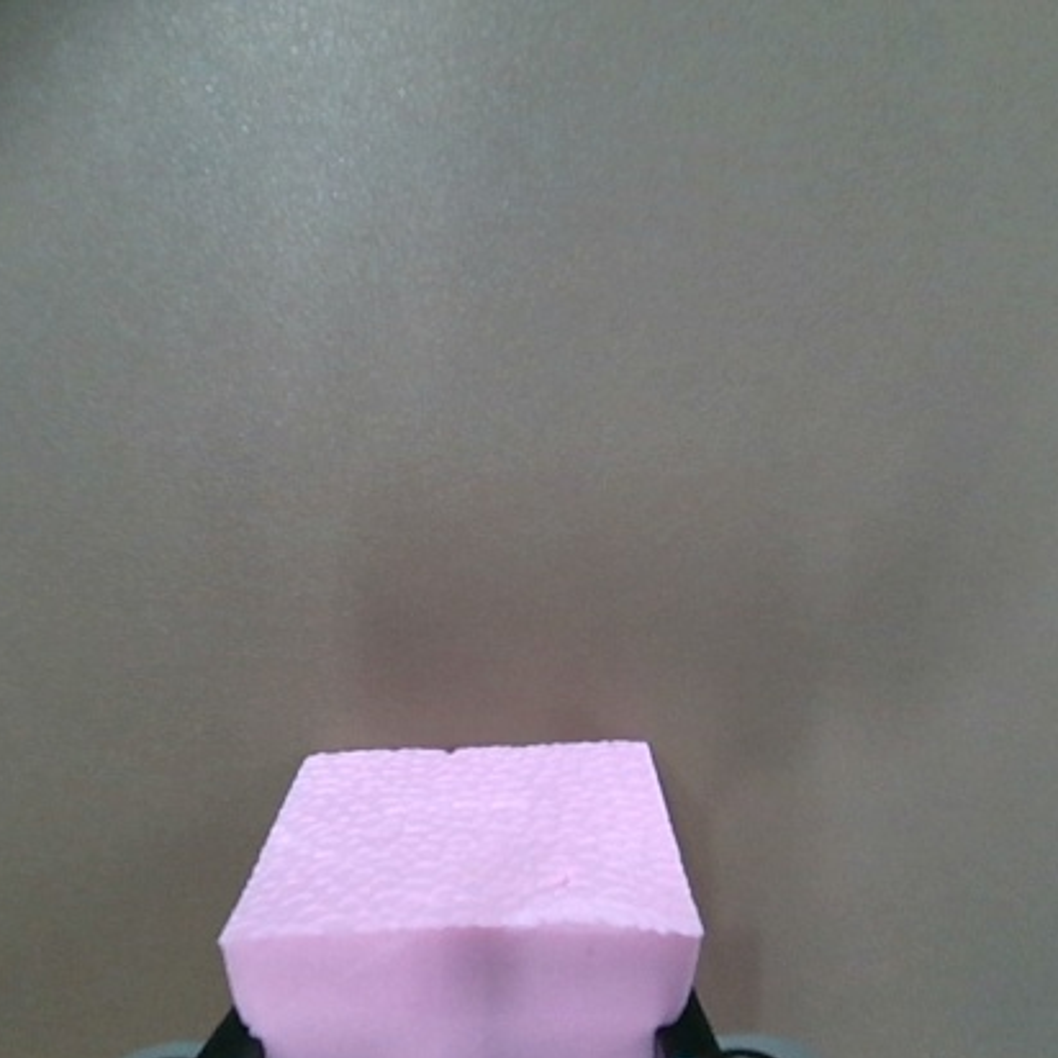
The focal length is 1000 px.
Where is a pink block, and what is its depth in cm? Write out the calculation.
Position in the image: (463, 930)
Edges: (232, 987), (689, 987)
Span in pixels = 689 - 232 = 457 px
Physical span ≈ 5.6 cm
Distance from the camera = focal length · physical span / span in pixels = 1000 · 5.6 / 457 = 12.3 cm
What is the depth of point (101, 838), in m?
0.181
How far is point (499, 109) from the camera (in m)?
0.154
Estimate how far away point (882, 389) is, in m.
0.164
